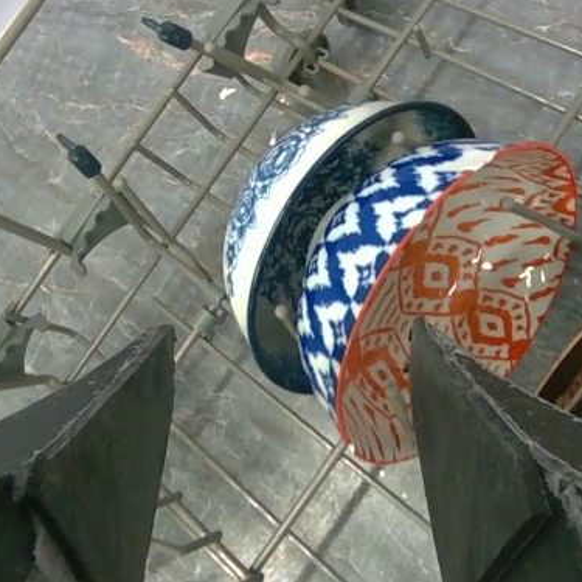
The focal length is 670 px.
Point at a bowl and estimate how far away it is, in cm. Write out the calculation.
Pixel: (343, 143)
Edges: (245, 337), (396, 102)
Apparent size = √((396 - 245)² + (337 - 102)²) = 279 px
Actual size ≈ 9.0 cm
Distance = focal length · actual size / apparent size = 670 · 9.0 / 279 = 21.6 cm
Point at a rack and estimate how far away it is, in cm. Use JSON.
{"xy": [399, 50], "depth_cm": 32.3}
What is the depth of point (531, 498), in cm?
7.1
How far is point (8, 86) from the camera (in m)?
0.471
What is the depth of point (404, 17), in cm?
36.3
